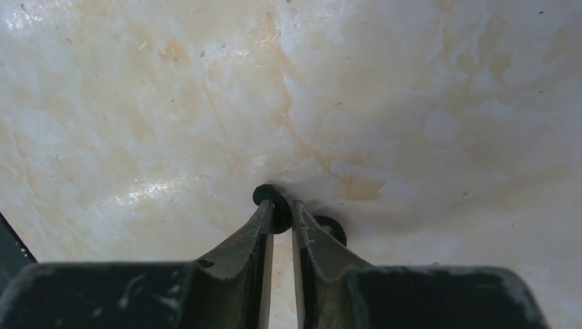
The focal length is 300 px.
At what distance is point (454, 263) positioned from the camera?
0.497 feet

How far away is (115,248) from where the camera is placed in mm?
215

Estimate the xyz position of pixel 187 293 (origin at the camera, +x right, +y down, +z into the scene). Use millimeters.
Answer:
(-11, 14, 32)

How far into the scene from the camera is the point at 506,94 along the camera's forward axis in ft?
0.380

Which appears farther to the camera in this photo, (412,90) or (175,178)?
(175,178)

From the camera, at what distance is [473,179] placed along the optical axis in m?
0.132

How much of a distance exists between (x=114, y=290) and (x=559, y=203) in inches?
6.52

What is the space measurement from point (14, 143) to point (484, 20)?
275 millimetres

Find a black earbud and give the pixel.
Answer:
(273, 206)

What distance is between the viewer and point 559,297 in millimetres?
144

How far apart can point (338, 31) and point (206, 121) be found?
0.078 metres

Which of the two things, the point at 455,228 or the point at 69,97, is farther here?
the point at 69,97

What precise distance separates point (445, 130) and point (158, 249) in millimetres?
190

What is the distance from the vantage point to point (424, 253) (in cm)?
15.3

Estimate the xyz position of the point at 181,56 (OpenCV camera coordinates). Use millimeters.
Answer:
(-53, -53, 143)

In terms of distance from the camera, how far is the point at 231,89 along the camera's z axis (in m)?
0.144

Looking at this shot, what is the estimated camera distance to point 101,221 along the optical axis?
20.7 centimetres

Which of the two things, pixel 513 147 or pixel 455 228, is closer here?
pixel 513 147
